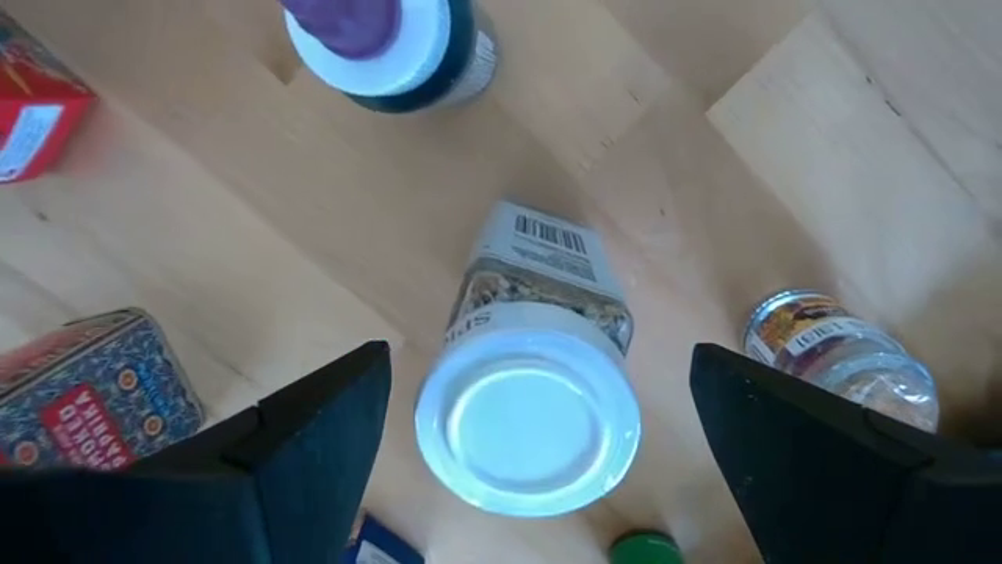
(1) Measure the red cereal box at (47, 99) to the white lid at (526, 415), straight line.
1: 9.4 centimetres
2: 4.6 centimetres
3: 19.1 centimetres
Solution: 3
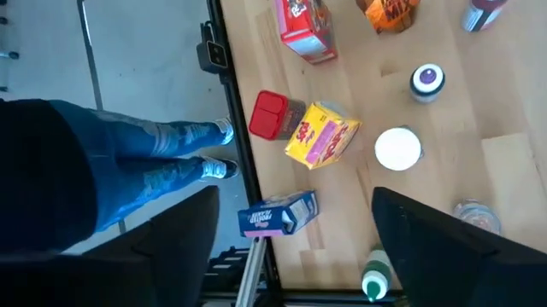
(2) Measure the yellow box at (321, 136) to the red-lidded container at (279, 111), straight line.
1: 9.2 centimetres
2: 6.0 centimetres
Solution: 1
